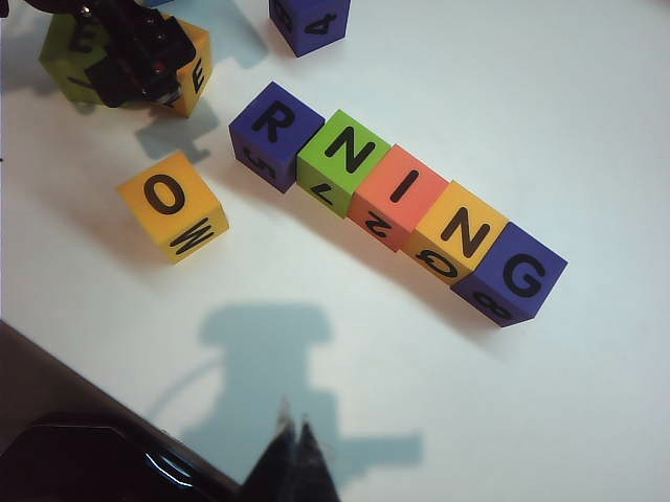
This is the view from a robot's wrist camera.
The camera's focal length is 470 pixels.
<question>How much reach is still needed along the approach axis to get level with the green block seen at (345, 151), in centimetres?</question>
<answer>25.6cm</answer>
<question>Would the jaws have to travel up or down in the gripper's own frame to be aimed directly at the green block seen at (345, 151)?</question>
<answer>down</answer>
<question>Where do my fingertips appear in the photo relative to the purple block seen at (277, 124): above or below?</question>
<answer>below</answer>
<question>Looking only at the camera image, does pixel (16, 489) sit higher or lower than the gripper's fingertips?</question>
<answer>lower</answer>
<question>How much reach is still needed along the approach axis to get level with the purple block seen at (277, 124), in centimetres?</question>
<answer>27.1cm</answer>
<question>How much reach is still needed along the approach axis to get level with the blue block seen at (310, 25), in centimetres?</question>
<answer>36.4cm</answer>
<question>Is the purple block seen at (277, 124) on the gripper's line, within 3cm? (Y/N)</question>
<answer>N</answer>
